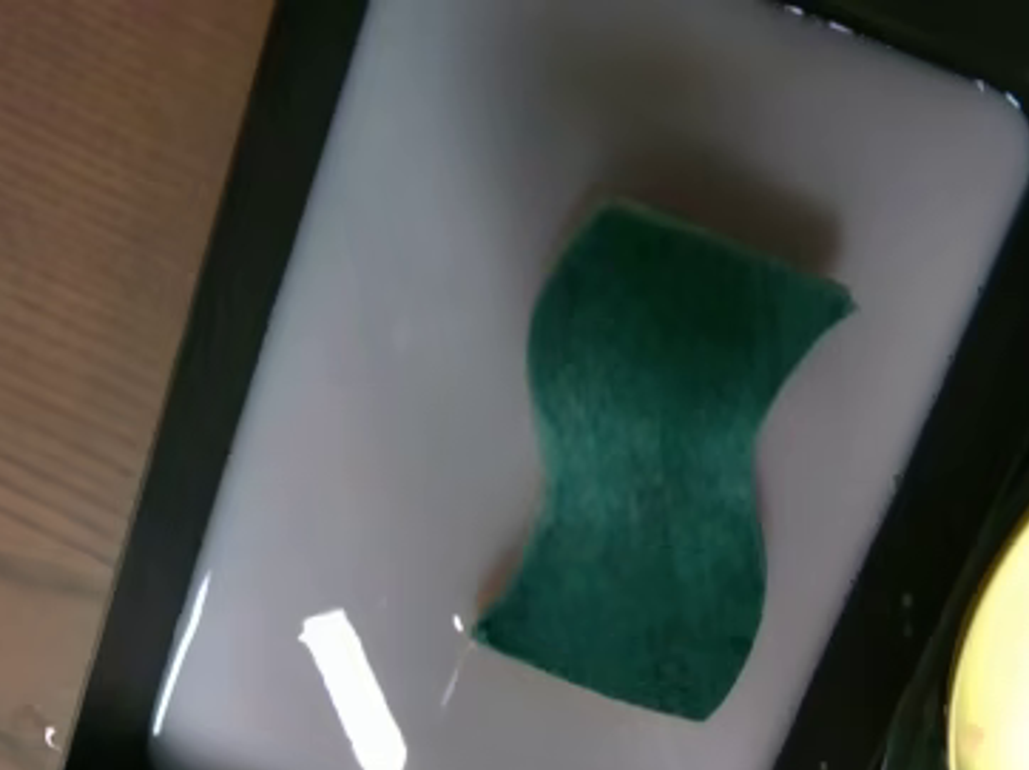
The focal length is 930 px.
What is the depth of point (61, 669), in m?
0.261
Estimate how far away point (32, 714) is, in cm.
26.4
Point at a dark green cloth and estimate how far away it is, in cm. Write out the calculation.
Position in the image: (677, 325)
Opposite edges: (583, 683), (713, 238)
Span in pixels = sqrt((713 - 583)**2 + (683 - 238)**2) = 464 px
Physical span ~ 11.0 cm
Distance from the camera = focal length * physical span / span in pixels = 930 * 11.0 / 464 = 22.0 cm
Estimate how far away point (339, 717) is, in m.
0.260
